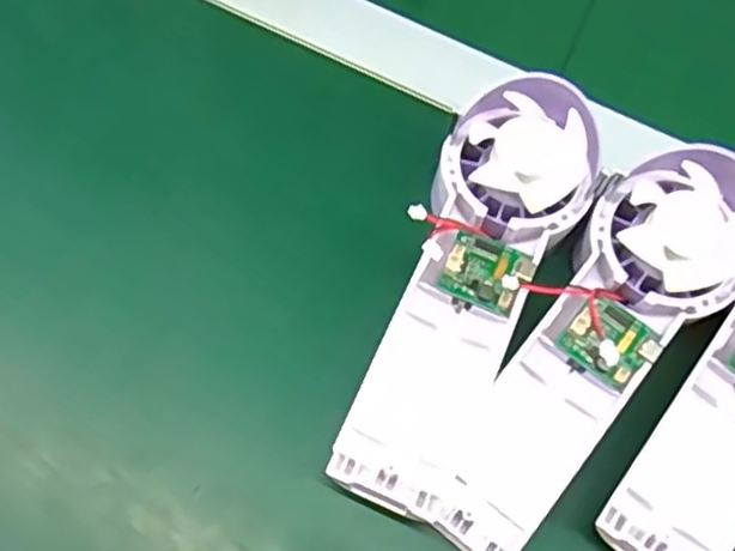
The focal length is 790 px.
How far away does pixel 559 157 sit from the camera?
311mm

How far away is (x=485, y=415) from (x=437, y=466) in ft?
0.097

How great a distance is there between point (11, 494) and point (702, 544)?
244 millimetres

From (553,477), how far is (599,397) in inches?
1.47

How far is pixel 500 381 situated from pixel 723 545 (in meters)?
0.094

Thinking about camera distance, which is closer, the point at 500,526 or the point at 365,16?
the point at 500,526

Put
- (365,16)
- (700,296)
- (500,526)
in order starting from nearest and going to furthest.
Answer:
(500,526)
(700,296)
(365,16)

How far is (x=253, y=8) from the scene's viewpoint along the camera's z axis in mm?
388

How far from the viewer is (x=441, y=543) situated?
0.950ft

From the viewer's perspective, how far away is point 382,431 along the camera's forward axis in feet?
0.920

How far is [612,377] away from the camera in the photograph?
0.962 feet

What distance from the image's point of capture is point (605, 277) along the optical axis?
1.029 feet

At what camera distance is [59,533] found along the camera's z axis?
0.905 feet

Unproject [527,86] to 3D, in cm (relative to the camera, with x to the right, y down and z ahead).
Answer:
(6.5, -7.6, 31.8)

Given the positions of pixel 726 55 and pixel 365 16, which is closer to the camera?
pixel 365 16

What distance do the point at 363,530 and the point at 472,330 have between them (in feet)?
0.286

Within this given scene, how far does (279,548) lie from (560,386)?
0.398 ft

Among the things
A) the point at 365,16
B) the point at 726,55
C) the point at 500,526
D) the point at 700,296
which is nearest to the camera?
the point at 500,526

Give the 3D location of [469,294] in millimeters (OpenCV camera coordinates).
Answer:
(39, 7, 300)

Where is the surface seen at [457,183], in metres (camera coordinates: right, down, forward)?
(0.037, -0.037, 0.318)

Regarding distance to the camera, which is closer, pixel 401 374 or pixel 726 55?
pixel 401 374

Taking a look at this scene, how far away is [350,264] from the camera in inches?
16.40

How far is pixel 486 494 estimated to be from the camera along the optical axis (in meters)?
0.280
